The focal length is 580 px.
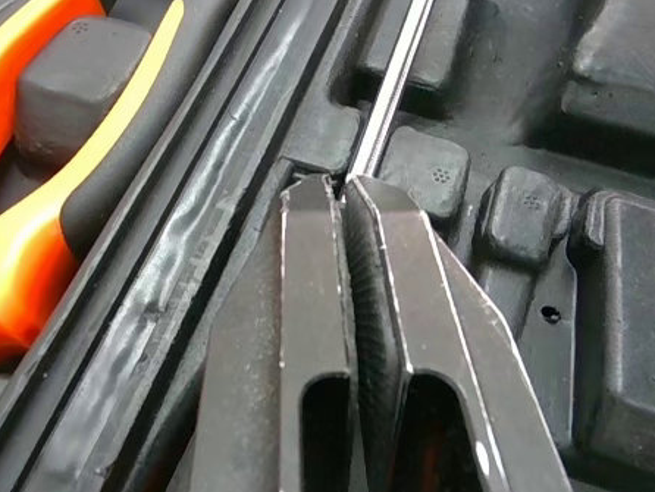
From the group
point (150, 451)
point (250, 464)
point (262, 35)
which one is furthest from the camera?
point (262, 35)

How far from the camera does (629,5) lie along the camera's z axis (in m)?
0.130

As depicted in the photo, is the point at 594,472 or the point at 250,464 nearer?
the point at 250,464

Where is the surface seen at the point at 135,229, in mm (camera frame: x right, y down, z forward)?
(-31, -3, 94)

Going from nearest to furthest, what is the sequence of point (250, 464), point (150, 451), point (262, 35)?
point (250, 464), point (150, 451), point (262, 35)

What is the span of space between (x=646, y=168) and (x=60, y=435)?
124 mm

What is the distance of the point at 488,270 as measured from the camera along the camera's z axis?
111mm

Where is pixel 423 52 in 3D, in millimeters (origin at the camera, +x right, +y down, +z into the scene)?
(22, -45, 131)

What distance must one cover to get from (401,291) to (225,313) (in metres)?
0.020

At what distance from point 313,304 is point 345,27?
8.1 centimetres

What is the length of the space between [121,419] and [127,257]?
2.5cm

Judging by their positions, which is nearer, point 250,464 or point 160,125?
point 250,464

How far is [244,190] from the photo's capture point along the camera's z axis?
3.98 inches

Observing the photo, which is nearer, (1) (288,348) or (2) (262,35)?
(1) (288,348)

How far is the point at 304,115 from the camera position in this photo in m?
0.114

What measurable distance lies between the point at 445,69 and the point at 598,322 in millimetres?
64

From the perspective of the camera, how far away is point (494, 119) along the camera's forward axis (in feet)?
0.447

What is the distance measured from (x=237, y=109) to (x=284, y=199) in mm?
34

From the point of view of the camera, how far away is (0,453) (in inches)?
3.11

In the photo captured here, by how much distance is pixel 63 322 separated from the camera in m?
0.086

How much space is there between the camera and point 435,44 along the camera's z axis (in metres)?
0.132

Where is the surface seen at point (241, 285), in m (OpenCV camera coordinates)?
(-0.010, 0.005, 0.069)

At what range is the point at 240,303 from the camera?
0.067 metres
